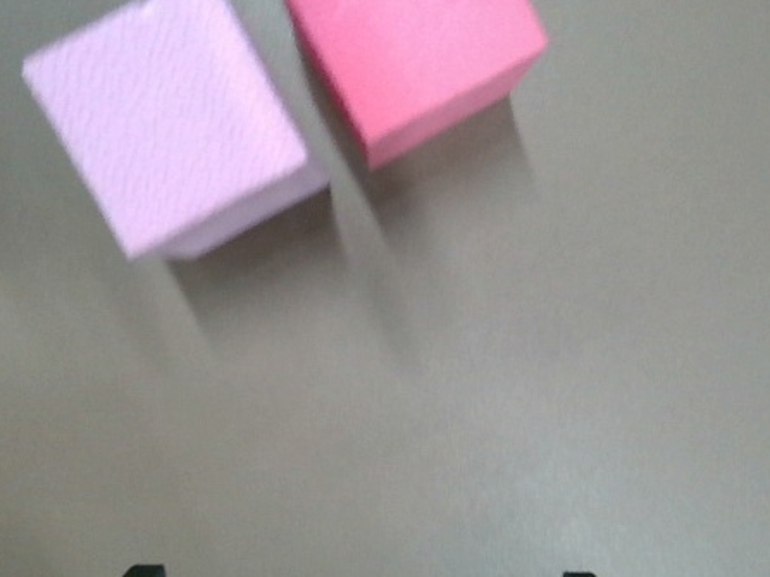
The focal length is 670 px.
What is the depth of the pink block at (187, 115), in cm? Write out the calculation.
True size: about 5.9 cm
Edges: (82, 174), (264, 73)
Size in the image = sqrt((264 - 82)^2 + (174 - 73)^2) = 208 px
Distance = focal length * true size / size in the image = 670 * 5.9 / 208 = 19.0 cm
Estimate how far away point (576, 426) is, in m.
0.268
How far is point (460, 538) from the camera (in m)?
0.273
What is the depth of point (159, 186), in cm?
18.9
